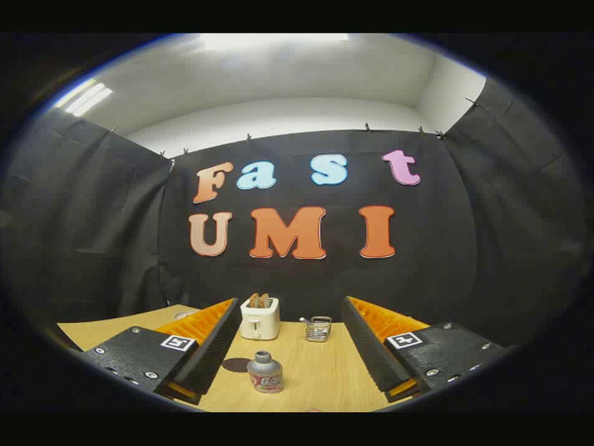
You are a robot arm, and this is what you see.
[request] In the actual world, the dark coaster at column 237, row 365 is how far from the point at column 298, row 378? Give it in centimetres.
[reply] 19.0 cm
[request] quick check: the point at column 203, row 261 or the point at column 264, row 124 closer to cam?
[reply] the point at column 203, row 261
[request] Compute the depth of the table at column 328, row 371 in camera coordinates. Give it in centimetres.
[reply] 41.7 cm
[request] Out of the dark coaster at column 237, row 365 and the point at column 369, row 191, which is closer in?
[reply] the dark coaster at column 237, row 365
